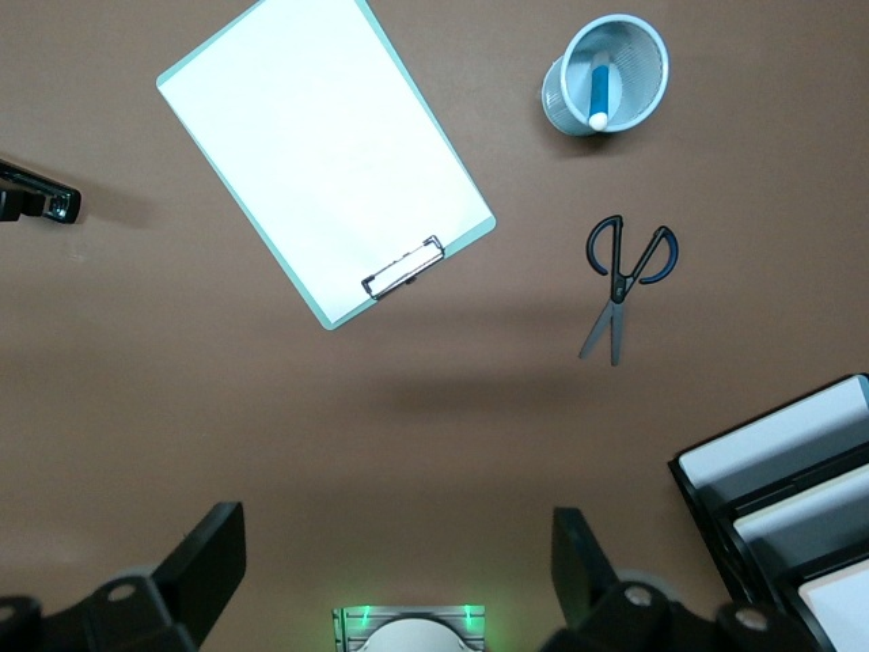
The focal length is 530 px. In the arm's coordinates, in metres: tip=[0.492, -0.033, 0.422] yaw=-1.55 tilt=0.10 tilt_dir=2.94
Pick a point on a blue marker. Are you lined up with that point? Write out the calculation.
Blue marker: pixel (599, 112)
Where the gripper would land: (432, 302)
Error right in the picture ≈ 0.142 m
Error up in the picture ≈ 0.174 m
Picture right, in the arm's axes = (cos(yaw), sin(yaw)) = (cos(-1.55), sin(-1.55)) = (0.021, -1.000)
Picture up, in the arm's axes = (-sin(yaw), cos(yaw)) = (1.000, 0.021)
Move = error right × picture right + error up × picture up = 0.142 × (0.021, -1.000) + 0.174 × (1.000, 0.021) = (0.177, -0.138) m
Target = tip + move = (0.492, -0.033) + (0.177, -0.138) = (0.669, -0.171) m
Length of the move = √(0.177² + (-0.138)²) = 0.224 m
Lined up (within 0.02 m)? 0.224 ≥ 0.02, so no
